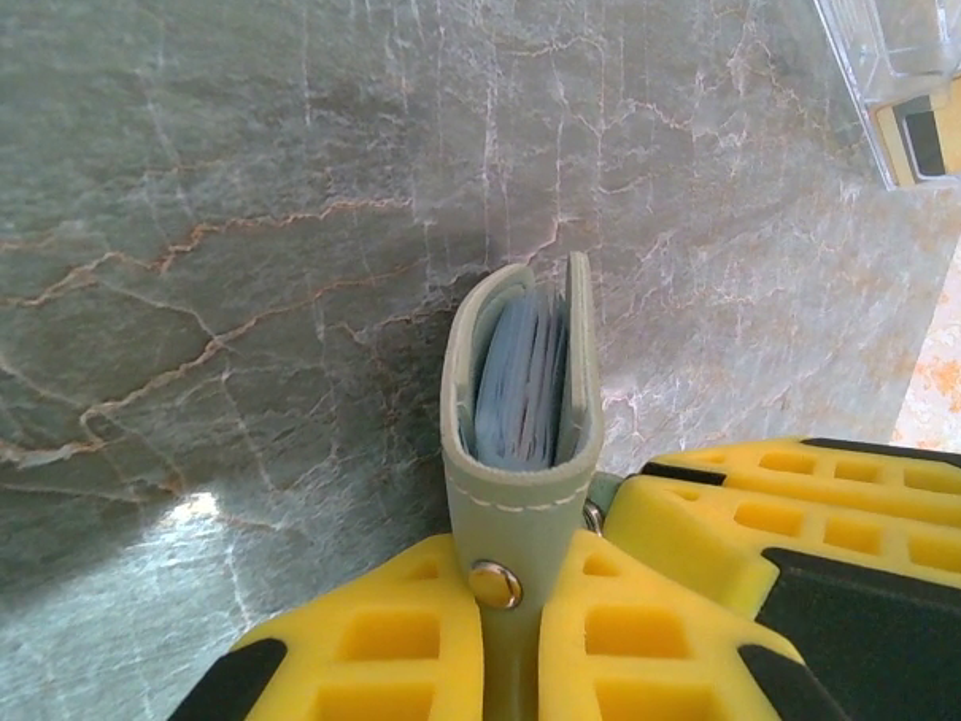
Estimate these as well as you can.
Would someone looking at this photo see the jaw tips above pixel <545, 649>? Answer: yep
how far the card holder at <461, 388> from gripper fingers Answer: approximately 0.029m
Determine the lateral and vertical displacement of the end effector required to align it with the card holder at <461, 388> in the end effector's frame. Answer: left by 0.007m and up by 0.028m
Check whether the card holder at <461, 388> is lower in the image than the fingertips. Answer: nope
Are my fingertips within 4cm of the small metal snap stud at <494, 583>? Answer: yep
